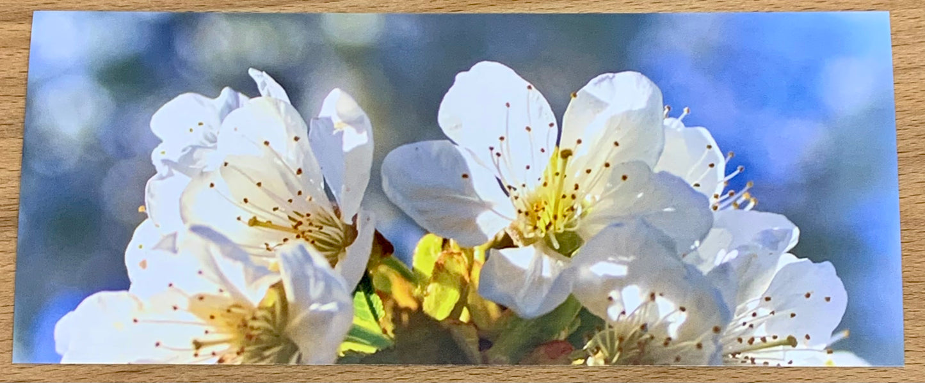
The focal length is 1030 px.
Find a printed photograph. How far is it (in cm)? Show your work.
Location: (459, 192)
Endpoints: (20, 199), (893, 192)
Size in the image = √((893 - 20)² + (199 - 192)²) = 873 px
True size ≈ 20.8 cm
Distance = focal length × true size / size in the image = 1030 × 20.8 / 873 = 24.5 cm
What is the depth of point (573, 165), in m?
0.244
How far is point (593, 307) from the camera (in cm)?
24.1
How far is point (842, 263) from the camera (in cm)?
24.5
